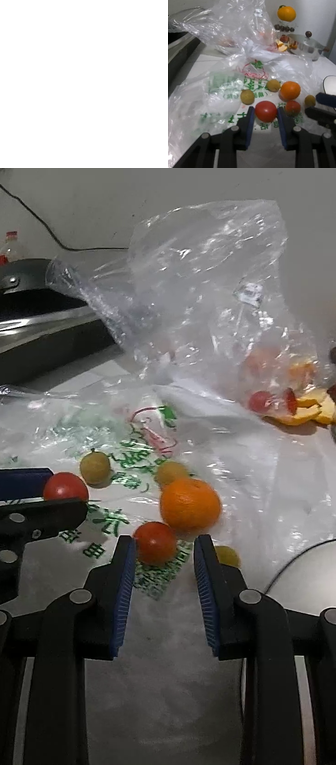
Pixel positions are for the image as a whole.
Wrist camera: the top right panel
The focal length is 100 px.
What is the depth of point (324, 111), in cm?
9.9
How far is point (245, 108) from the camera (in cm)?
16.6
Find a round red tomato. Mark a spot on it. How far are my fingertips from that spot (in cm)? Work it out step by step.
Where the fingertips would meet: at (264, 111), depth ≈ 13.1 cm
Round red tomato: at (266, 111), depth ≈ 11.0 cm
Ahead = object depth - fingertip depth = 11.0 - 13.1 = -2.1 cm
Right of the fingertips ≈ 0.1 cm
Down from the fingertips ≈ -0.5 cm
Distance = sqrt(ahead^2 + right^2 + down^2) = sqrt((-2.1)^2 + 0.1^2 + (-0.5)^2) = 2.2 cm
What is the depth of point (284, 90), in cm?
17.3
